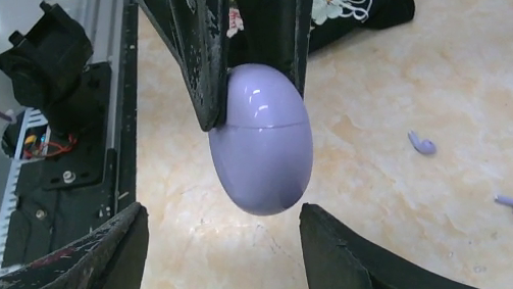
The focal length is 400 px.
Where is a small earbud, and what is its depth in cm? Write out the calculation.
Position in the image: (424, 146)
Opposite edges: (408, 137), (435, 152)
Span in the image = sqrt((435 - 408)^2 + (152 - 137)^2) = 31 px
True span ≈ 3.1 cm
Depth = focal length * true span / span in the image = 400 * 3.1 / 31 = 40.0 cm
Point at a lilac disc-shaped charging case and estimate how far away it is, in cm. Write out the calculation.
Position in the image: (261, 149)
Opposite edges: (261, 64), (261, 214)
Span in the image = 214 - 64 = 150 px
True span ≈ 4.5 cm
Depth = focal length * true span / span in the image = 400 * 4.5 / 150 = 12.0 cm
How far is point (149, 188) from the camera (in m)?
0.44
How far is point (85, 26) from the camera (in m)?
0.63
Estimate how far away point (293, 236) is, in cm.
38.9
